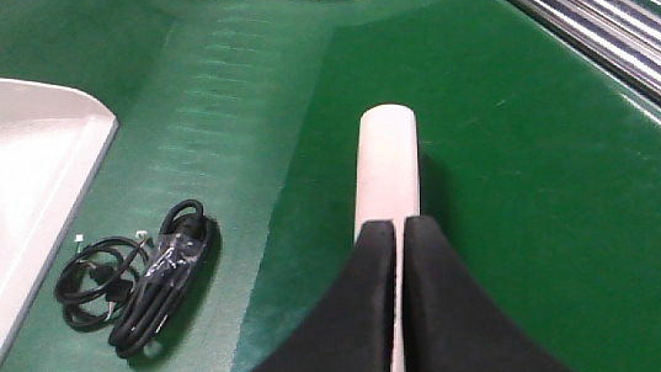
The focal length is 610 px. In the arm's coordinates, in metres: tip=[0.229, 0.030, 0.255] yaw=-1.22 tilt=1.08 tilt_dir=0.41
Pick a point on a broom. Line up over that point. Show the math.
Broom: pixel (388, 161)
Spot straight below the gripper: below the image
Error right in the image: about -0.020 m
Error up in the image: about 0.166 m
Image right, in the arm's axes = (cos(yaw), sin(yaw)) = (cos(-1.22), sin(-1.22)) = (0.344, -0.939)
Image up, in the arm's axes = (-sin(yaw), cos(yaw)) = (0.939, 0.344)
Move = error right * image right + error up * image up = -0.020 * (0.344, -0.939) + 0.166 * (0.939, 0.344) = (0.149, 0.076) m
Target = tip + move = (0.229, 0.030) + (0.149, 0.076) = (0.378, 0.106) m
Distance to move = sqrt(0.149^2 + 0.076^2) = 0.167 m
Lined up before moving (within 0.02 m)? 0.167 >= 0.02, so no
